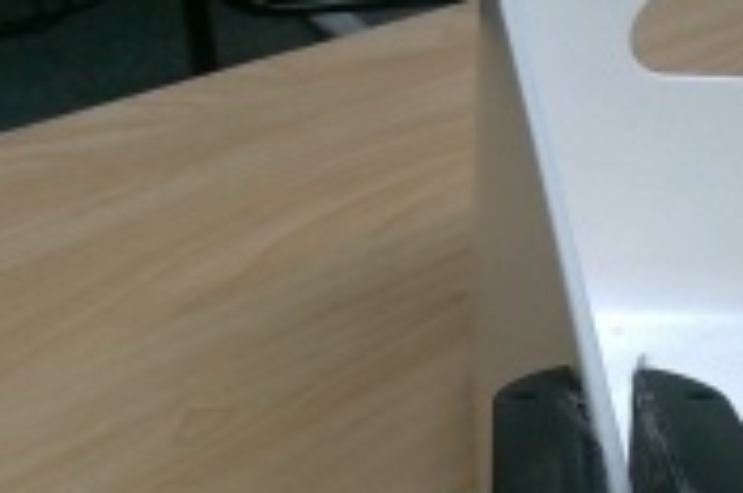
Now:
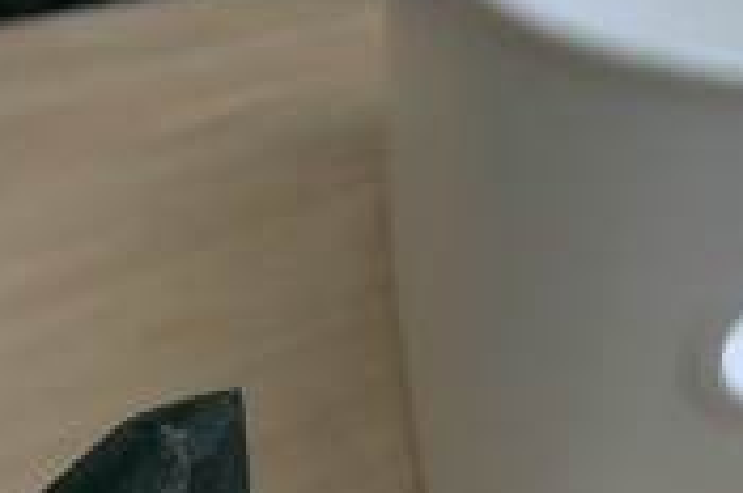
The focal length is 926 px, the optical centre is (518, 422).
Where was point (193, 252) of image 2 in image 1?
[233, 471]
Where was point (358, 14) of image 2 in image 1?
[437, 84]
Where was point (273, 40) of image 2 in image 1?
[333, 130]
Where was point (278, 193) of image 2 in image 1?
[337, 368]
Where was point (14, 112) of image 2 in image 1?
[30, 255]
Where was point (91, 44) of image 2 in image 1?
[122, 147]
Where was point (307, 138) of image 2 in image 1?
[373, 278]
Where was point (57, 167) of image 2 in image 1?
[75, 339]
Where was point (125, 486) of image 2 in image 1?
on the gripper
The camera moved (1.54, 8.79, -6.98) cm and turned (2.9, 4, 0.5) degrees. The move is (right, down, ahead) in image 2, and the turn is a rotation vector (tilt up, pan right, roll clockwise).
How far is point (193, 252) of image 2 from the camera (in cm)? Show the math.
In image 1: (233, 471)
Lens distortion: small
Corrected for the turn = (233, 471) rotated by (-2.9, -4, -0.5) degrees = (160, 523)
Shift in y = 523 − 252 = 271 px
Pixels from centre = 523 − 422 = 101 px
Depth = (focal length × move down − pixels from centre × move ahead) ÷ shift = (926 × 8.79 − 101 × (-6.98)) ÷ 271 = (8139.54 − (-704.98)) ÷ 271 = 8844.52 ÷ 271 = 32.6 cm
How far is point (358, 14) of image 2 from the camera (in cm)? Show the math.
In image 1: (437, 84)
Lens distortion: small
Corrected for the turn = (437, 84) rotated by (-2.9, -4, -0.5) degrees = (371, 135)
Shift in y = 135 − 14 = 121 px
Pixels from centre = 135 − 422 = -287 px
Depth = (focal length × move down − pixels from centre × move ahead) ÷ shift = (926 × 8.79 − (-287) × (-6.98)) ÷ 121 = (8139.54 − 2003.26) ÷ 121 = 6136.28 ÷ 121 = 50.7 cm
